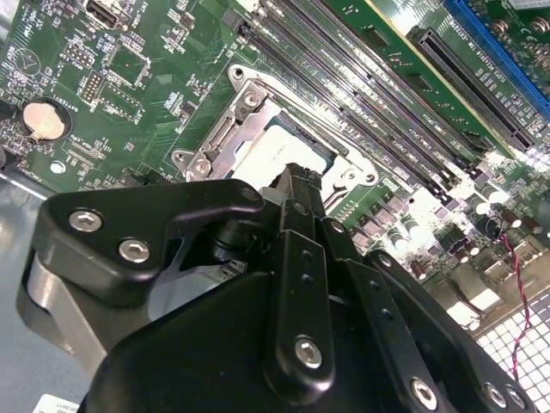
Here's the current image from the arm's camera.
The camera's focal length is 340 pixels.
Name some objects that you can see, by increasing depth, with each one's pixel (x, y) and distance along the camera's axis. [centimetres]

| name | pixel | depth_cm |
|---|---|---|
| black expansion slot | [273, 24] | 15.7 |
| black expansion slot | [449, 64] | 16.1 |
| blue expansion slot | [510, 69] | 16.4 |
| black expansion slot | [343, 53] | 16.5 |
| green motherboard | [100, 94] | 17.3 |
| red wire | [528, 325] | 19.4 |
| black memory slot | [418, 176] | 19.7 |

